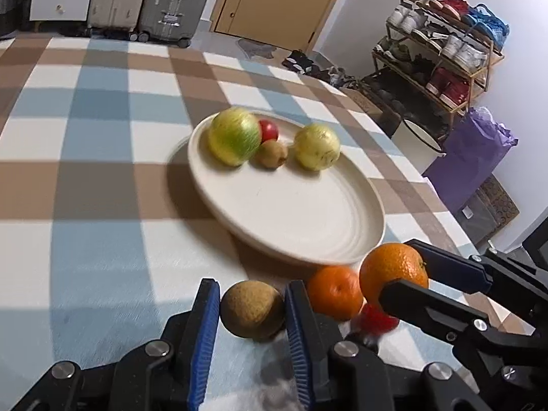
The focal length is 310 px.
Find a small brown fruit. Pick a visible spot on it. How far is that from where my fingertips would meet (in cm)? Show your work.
Where the fingertips would meet: at (251, 289), depth ≈ 13.1 cm
Small brown fruit: at (253, 308), depth ≈ 11.6 cm
Ahead = object depth − fingertip depth = 11.6 − 13.1 = -1.5 cm
Right of the fingertips ≈ 0.1 cm
Down from the fingertips ≈ 0.4 cm
Total distance = √(ahead² + right² + down²) = √((-1.5)² + 0.1² + 0.4²) = 1.6 cm
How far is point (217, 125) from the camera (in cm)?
26.5
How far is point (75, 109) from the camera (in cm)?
27.0
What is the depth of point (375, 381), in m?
0.064
